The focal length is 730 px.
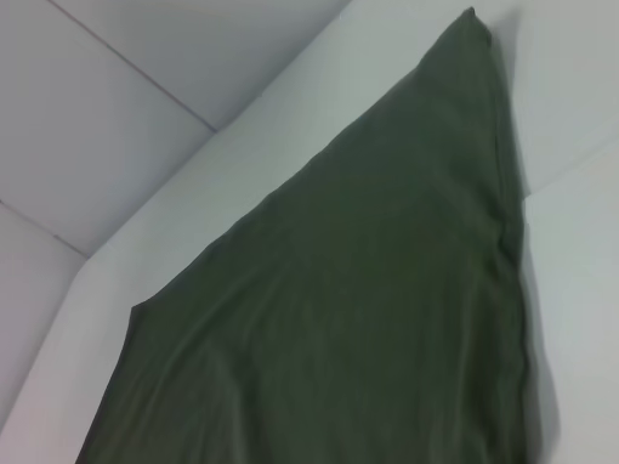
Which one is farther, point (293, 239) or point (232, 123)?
point (232, 123)

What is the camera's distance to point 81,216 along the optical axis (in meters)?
1.23

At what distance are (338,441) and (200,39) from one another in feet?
2.35

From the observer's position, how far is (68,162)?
1.16m

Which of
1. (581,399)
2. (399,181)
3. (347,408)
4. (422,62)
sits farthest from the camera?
(422,62)

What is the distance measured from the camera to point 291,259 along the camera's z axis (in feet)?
1.97

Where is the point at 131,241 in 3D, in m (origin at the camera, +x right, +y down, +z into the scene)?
(-0.264, 0.014, 1.112)

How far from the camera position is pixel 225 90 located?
104.1cm

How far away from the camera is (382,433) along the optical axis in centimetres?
37.3

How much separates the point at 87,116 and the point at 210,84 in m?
0.20

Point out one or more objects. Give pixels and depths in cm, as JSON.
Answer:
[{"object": "shirt", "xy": [341, 344], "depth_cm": 45.7}]

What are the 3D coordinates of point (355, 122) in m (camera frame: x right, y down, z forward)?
(0.042, -0.101, 0.673)

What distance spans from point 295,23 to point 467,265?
0.64 m

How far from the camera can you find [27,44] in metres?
1.02

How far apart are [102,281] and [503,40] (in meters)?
0.75

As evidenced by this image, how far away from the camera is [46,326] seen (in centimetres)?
120.2

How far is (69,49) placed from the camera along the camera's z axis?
1020mm

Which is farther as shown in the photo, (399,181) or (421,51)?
(421,51)
